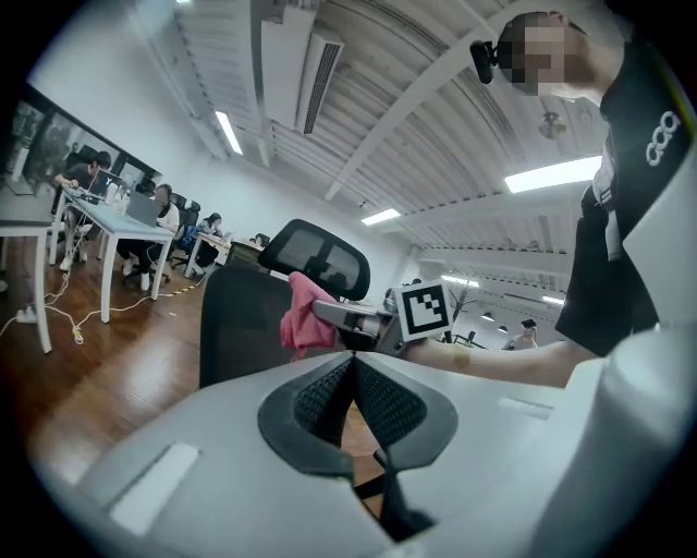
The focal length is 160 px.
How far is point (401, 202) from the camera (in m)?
2.982
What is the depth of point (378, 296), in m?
4.456
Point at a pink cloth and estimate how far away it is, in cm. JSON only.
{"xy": [302, 317], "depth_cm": 23.7}
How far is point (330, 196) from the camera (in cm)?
355.1
